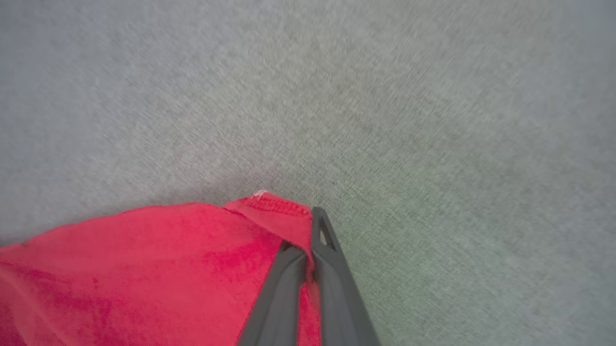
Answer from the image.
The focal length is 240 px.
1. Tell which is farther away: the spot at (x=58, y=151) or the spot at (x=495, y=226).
spot at (x=58, y=151)
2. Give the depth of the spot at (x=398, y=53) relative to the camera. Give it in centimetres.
12.8
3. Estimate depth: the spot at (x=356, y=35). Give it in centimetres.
13.0
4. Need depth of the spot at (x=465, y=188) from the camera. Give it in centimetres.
12.4
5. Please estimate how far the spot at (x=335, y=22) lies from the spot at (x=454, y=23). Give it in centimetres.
6.6
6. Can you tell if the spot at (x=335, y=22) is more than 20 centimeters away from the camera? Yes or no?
No
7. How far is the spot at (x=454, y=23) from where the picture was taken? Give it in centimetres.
12.8
